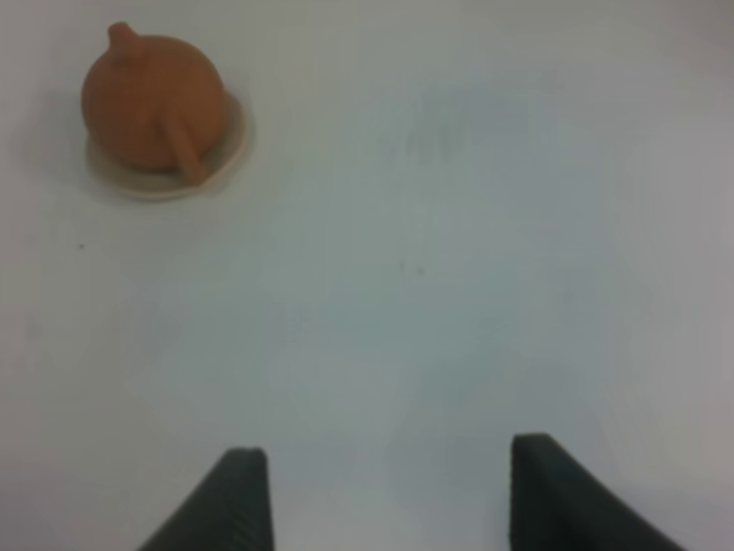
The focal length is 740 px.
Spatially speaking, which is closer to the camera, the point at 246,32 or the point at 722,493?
the point at 722,493

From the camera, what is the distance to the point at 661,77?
0.547m

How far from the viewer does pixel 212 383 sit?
1.400 feet

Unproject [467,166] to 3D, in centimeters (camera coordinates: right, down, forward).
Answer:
(6.7, -7.3, 50.4)

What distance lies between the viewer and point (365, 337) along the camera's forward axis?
44.1 cm

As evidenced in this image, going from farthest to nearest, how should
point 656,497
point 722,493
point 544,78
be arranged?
point 544,78
point 656,497
point 722,493

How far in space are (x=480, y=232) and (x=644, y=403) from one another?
14.1 centimetres

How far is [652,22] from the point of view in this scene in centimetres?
58.3

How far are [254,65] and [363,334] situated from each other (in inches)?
9.85

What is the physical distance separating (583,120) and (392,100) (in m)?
0.134

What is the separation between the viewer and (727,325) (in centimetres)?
43.0

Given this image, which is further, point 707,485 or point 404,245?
point 404,245

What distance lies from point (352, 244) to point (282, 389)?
105mm

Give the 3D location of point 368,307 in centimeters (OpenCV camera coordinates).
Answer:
(0.1, 2.0, 45.1)

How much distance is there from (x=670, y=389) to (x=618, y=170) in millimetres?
159

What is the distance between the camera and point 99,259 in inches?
18.41

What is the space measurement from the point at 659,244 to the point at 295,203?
0.753 feet

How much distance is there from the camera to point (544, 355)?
0.422 meters

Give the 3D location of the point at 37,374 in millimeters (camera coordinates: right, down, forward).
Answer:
(-189, 57, 429)

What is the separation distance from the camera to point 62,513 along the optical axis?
0.098 metres

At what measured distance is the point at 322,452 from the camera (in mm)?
404

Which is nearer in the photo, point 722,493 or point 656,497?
point 722,493

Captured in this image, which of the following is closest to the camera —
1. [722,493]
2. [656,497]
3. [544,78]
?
[722,493]
